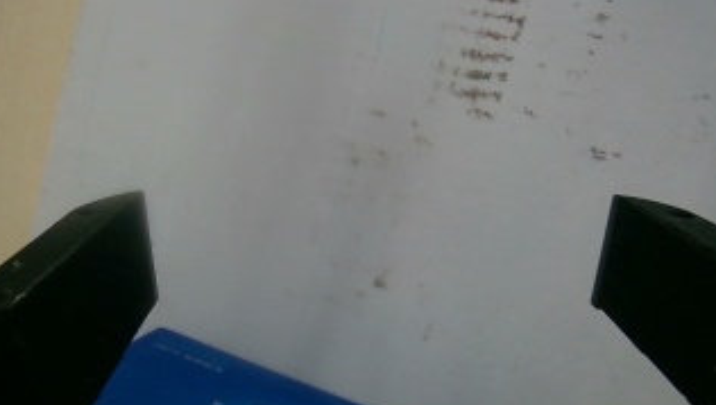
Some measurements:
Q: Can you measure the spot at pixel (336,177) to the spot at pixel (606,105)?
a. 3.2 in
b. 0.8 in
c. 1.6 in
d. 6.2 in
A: d
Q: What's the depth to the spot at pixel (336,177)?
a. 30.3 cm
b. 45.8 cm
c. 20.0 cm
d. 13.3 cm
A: a
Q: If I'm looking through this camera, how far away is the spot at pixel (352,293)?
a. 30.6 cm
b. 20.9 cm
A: a
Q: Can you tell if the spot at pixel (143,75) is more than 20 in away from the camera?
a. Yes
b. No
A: b
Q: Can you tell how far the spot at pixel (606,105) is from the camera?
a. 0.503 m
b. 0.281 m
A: b
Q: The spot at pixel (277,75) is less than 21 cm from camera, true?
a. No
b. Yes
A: a
